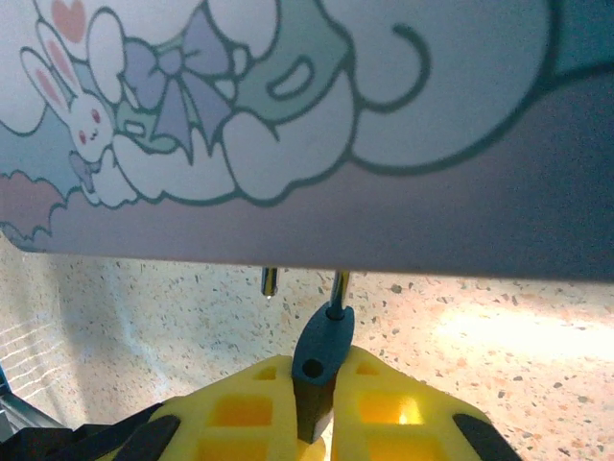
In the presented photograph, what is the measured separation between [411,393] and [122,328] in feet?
0.77

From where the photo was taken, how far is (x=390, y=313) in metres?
0.13

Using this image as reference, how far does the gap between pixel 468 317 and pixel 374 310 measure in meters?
0.03

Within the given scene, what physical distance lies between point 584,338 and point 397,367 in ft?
0.19

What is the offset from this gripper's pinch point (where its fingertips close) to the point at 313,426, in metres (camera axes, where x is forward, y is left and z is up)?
(-0.009, 0.000, -0.009)

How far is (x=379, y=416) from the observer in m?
0.07

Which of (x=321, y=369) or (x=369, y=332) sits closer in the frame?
(x=321, y=369)

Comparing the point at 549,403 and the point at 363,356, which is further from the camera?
the point at 549,403

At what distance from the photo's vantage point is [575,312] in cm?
9.8

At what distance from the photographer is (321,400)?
0.08 meters

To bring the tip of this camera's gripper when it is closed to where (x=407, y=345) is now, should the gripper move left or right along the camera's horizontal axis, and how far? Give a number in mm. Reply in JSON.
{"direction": "right", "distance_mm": 33}

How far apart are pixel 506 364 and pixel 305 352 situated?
6.8 cm

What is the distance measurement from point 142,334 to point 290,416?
0.20 metres

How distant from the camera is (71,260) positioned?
0.27 meters

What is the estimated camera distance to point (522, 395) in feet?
0.37

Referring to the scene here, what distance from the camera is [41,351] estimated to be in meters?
0.37

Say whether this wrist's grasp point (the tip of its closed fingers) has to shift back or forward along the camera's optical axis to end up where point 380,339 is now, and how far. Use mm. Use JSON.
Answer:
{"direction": "forward", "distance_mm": 43}

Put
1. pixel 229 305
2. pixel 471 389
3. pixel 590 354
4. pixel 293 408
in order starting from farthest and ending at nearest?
pixel 229 305, pixel 471 389, pixel 590 354, pixel 293 408

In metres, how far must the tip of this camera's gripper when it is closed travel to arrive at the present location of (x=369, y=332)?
0.05

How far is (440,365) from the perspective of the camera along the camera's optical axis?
0.410 feet

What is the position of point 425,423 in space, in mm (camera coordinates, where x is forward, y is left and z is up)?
(67, -21, -34)

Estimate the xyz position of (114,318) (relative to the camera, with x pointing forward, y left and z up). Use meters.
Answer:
(0.254, 0.132, -0.057)

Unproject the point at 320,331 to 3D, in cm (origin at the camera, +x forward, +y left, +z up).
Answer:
(8.8, -0.3, -2.3)

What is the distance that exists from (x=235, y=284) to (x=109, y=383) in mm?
200

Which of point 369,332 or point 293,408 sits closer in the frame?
point 293,408

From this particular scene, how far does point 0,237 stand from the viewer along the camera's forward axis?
33.5cm

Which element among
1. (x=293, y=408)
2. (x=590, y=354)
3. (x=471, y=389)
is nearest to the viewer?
(x=293, y=408)
